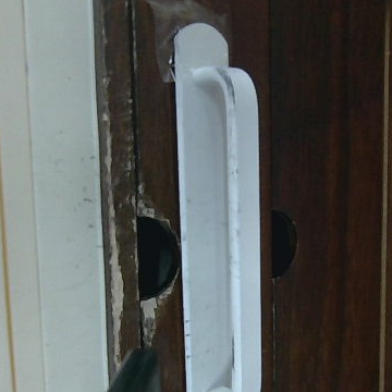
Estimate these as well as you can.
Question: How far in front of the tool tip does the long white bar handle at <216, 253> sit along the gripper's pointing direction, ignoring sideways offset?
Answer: Around 9.3 cm

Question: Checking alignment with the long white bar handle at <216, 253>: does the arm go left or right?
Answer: Left

